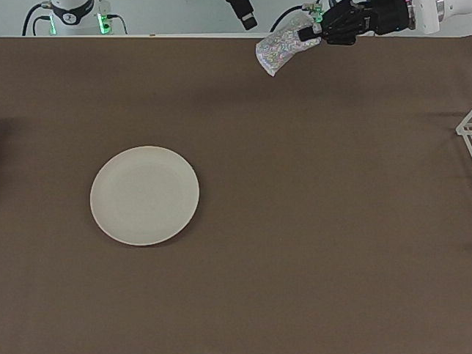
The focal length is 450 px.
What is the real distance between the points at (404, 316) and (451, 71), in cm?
66.9
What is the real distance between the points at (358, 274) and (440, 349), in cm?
17.8
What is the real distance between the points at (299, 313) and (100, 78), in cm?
72.4
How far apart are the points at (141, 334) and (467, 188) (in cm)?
74.7
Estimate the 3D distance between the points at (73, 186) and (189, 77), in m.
0.399
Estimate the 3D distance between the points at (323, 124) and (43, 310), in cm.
71.7
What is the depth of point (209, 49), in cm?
121.9
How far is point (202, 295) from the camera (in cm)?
84.6
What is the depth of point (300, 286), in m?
0.860
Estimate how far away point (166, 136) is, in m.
1.052
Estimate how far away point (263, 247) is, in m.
0.902
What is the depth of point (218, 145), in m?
1.042
